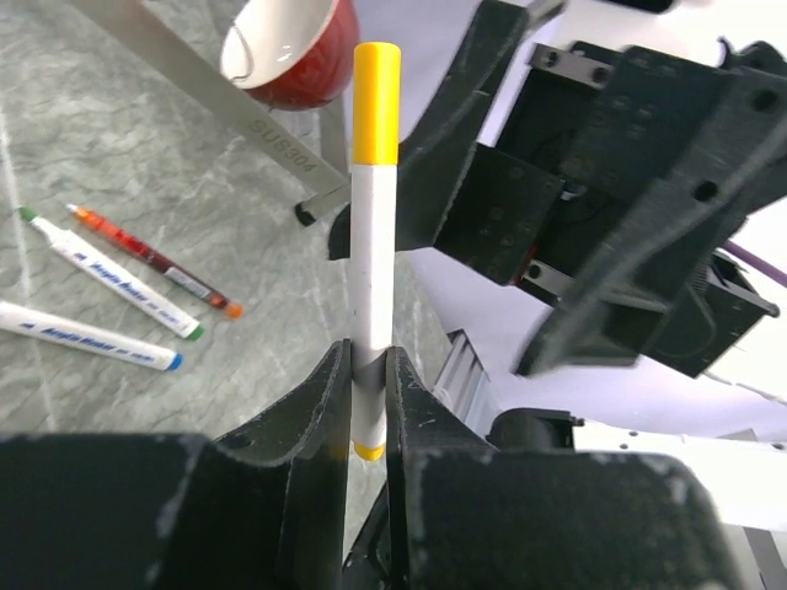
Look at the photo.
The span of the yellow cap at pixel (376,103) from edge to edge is 12 millimetres.
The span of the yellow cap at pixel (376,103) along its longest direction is 30 millimetres.
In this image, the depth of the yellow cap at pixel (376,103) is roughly 123 millimetres.
